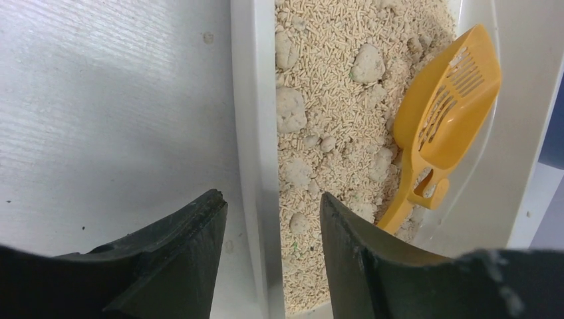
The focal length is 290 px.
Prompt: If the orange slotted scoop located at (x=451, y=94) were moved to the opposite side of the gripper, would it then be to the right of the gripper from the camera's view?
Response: no

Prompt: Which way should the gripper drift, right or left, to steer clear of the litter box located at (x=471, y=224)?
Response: left

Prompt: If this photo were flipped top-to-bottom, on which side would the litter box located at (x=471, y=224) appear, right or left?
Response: right

